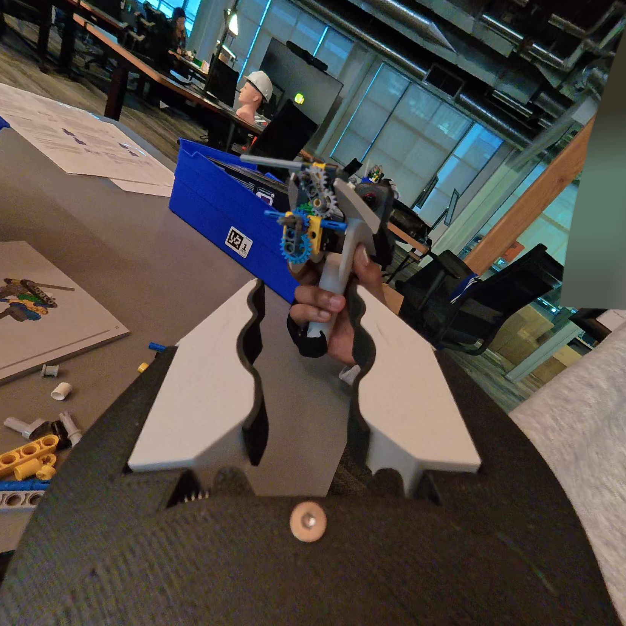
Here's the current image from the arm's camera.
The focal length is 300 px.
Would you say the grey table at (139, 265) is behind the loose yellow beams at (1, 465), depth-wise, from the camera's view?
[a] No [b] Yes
[b]

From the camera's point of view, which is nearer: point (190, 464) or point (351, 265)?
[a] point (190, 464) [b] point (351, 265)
[a]

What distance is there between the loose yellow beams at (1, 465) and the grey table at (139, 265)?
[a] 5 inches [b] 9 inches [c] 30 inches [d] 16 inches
[b]

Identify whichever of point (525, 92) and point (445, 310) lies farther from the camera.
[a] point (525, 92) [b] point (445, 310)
[a]

